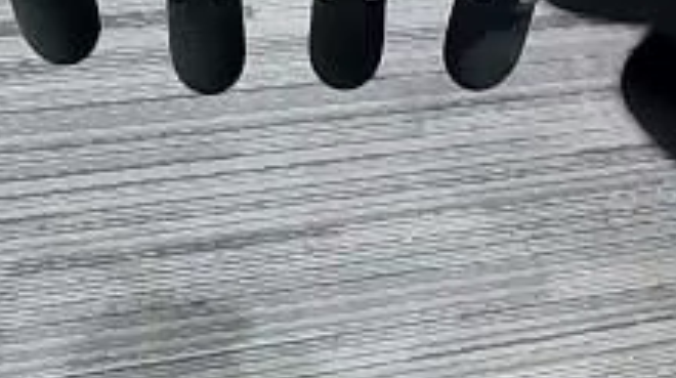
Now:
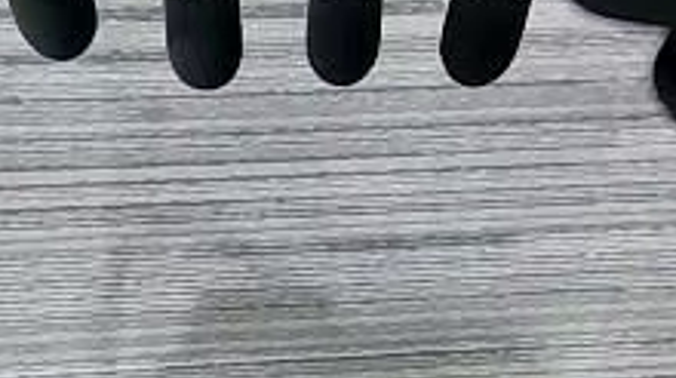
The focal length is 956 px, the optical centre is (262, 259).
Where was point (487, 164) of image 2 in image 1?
[305, 160]
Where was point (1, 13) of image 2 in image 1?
out of view
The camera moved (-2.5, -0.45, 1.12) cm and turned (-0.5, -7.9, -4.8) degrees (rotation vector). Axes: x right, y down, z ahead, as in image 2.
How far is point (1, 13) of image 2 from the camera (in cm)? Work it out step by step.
Match in image 1: out of view, so can't triangulate
Depth ≈ 60.6 cm
